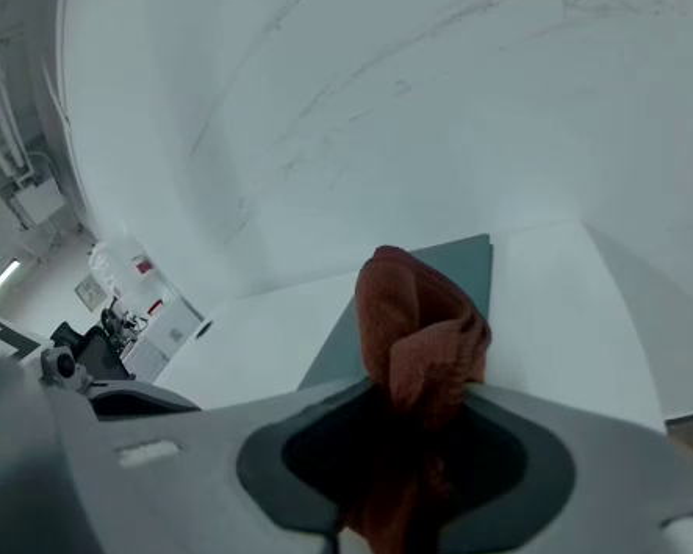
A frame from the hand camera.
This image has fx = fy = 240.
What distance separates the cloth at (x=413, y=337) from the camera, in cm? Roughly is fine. Approximately 9 cm.
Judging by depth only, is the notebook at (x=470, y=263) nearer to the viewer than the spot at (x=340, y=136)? Yes.
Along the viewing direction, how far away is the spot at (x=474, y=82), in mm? Approximately 139 mm.
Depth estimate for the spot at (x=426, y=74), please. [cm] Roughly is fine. Approximately 15 cm.
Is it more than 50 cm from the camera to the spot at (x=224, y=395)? No.
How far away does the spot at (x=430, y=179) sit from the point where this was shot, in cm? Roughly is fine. Approximately 22 cm.
